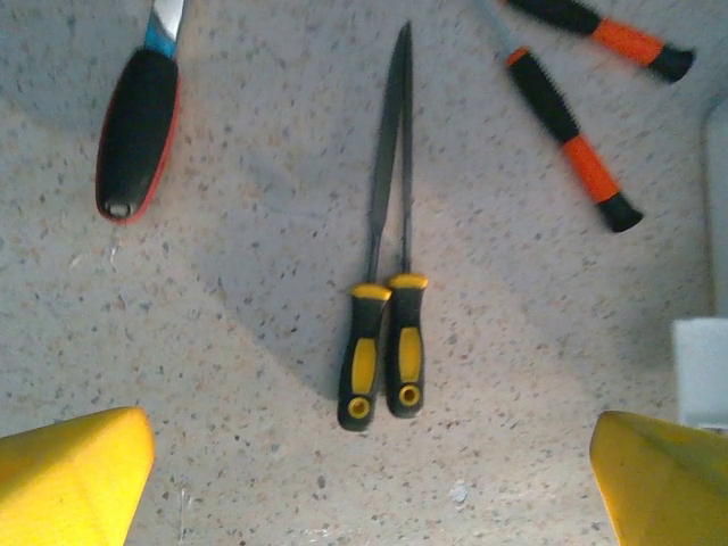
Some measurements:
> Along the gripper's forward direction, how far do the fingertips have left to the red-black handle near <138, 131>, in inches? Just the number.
4.0
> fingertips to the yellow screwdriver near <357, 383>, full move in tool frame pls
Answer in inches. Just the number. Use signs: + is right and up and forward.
-0.2, -1.9, 2.9
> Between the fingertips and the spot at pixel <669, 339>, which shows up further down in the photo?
the fingertips
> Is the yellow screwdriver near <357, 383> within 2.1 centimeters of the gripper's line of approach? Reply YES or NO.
NO
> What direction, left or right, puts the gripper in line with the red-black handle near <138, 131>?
left
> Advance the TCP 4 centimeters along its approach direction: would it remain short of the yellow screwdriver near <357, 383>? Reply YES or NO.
YES
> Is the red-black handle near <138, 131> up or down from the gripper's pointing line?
up
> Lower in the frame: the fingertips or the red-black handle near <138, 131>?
the fingertips
